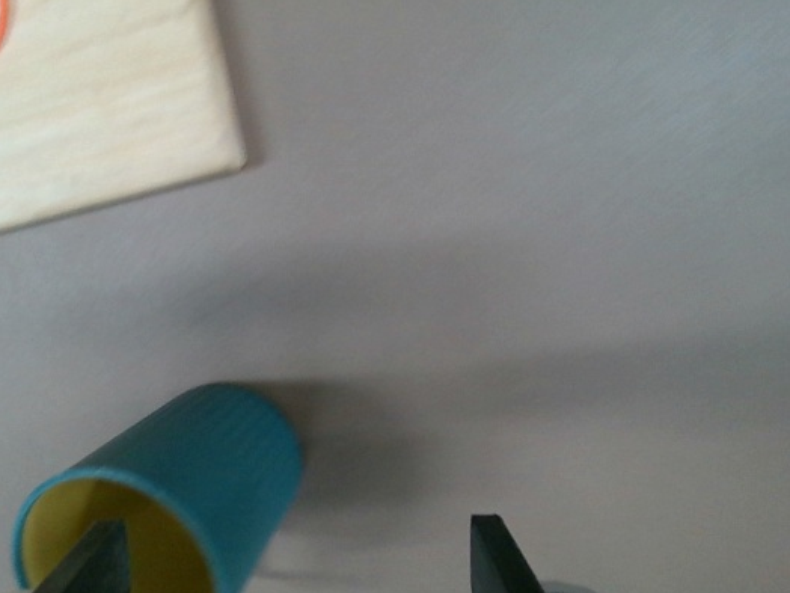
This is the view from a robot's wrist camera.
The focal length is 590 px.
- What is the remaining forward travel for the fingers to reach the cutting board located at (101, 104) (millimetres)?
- Approx. 107 millimetres.
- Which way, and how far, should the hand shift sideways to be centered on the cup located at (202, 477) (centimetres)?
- Left: 3.5 centimetres.
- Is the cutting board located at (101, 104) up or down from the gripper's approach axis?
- Up.
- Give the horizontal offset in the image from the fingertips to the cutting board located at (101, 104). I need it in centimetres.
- Left: 9.1 centimetres.
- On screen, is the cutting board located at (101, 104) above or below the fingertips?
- Above.
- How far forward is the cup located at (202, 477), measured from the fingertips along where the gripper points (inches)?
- Approx. 1.3 inches.
